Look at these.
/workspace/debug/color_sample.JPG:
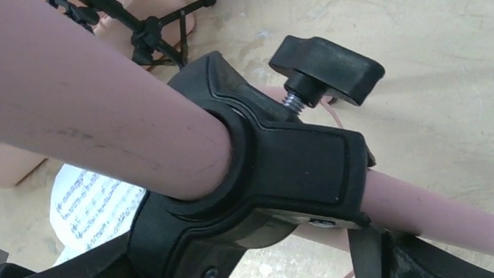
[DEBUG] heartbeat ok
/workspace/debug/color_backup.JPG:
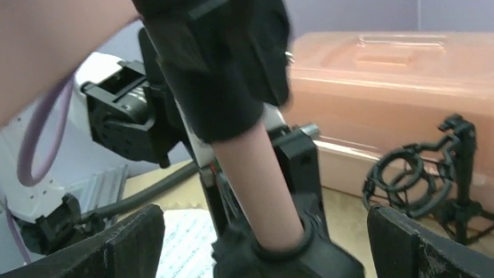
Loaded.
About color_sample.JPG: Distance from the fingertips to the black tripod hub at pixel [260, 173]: 6 centimetres.
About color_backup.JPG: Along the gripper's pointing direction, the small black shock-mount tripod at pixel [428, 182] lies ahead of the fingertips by 16 centimetres.
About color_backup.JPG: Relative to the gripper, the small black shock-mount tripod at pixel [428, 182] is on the right.
